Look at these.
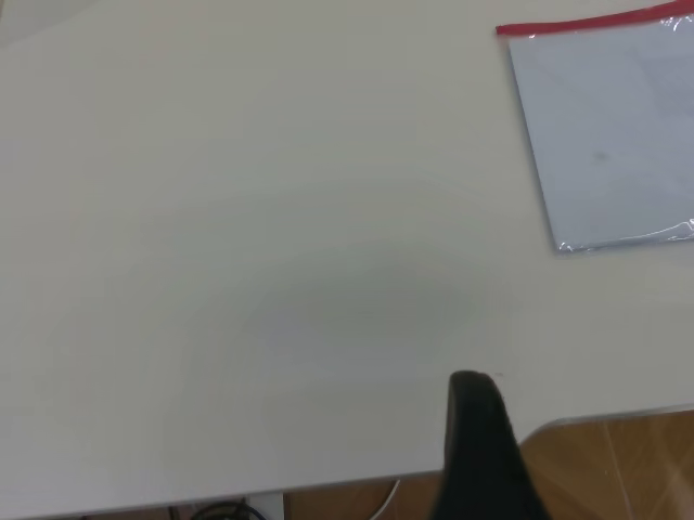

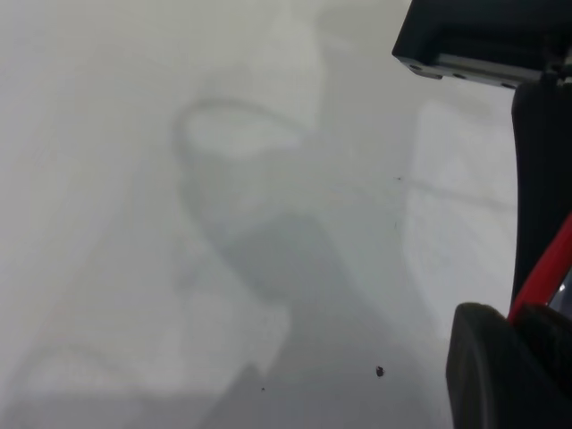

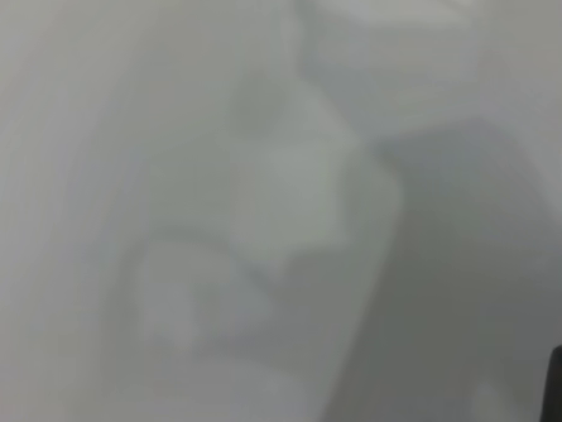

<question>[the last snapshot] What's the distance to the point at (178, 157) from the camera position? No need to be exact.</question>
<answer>296 mm</answer>
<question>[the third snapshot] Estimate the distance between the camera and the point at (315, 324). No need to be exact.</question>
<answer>274 mm</answer>
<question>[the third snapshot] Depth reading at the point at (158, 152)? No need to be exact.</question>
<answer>295 mm</answer>
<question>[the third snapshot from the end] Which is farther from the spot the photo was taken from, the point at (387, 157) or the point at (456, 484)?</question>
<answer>the point at (387, 157)</answer>
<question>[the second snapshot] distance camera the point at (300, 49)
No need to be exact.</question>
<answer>329 mm</answer>
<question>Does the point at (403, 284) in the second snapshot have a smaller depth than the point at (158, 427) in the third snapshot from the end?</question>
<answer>yes</answer>
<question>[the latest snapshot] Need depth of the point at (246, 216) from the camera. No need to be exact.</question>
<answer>290 mm</answer>
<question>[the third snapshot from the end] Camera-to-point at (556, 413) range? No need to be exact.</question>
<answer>467 mm</answer>
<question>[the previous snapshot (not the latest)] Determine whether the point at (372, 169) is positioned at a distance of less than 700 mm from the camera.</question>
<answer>yes</answer>
